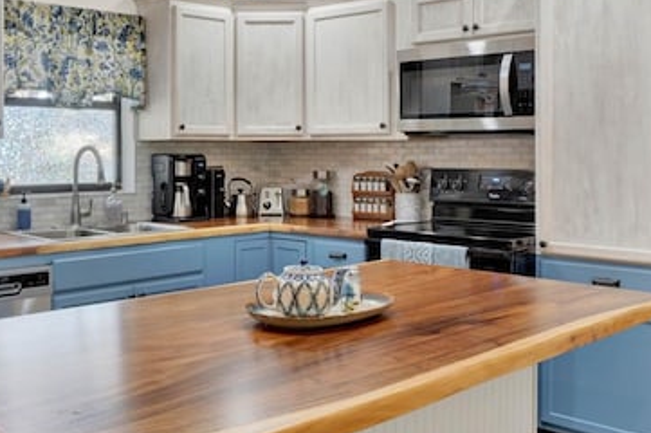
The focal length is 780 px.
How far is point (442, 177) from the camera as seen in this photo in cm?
442

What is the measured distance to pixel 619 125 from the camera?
3385 millimetres

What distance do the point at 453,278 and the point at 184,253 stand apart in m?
1.87

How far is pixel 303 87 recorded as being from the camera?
4627 millimetres

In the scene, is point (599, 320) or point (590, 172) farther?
point (590, 172)

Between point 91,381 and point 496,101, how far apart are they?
297 centimetres

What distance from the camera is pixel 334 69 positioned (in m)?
4.51

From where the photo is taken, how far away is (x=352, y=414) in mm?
1247

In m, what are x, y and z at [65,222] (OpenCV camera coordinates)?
(-1.41, 0.04, 4.14)

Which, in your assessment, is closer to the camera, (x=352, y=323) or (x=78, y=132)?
(x=352, y=323)

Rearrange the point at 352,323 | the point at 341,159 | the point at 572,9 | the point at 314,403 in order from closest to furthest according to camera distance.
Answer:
1. the point at 314,403
2. the point at 352,323
3. the point at 572,9
4. the point at 341,159

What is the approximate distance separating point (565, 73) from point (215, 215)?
2.19 metres

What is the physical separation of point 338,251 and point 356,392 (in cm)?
286

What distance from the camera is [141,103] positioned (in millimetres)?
4439

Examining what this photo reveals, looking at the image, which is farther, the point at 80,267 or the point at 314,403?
the point at 80,267

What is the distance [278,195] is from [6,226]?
1.69 meters

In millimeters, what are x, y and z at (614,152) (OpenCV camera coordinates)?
(1192, -273, 3407)

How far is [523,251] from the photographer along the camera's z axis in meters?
3.65

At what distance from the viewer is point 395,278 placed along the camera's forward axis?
95.1 inches

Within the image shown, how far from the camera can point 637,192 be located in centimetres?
336

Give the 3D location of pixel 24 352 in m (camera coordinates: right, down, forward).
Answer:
(-0.59, 0.27, 1.50)

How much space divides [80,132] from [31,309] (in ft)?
4.36

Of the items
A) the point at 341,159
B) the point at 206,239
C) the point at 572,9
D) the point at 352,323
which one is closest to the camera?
the point at 352,323
